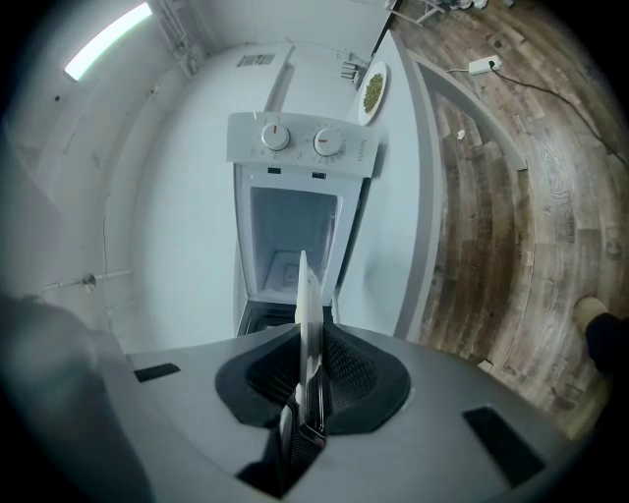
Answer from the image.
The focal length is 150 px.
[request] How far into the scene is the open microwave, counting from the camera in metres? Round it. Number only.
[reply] 0.57
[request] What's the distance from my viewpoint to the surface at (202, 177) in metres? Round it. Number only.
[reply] 1.25
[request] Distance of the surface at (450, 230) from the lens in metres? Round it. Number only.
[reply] 0.70
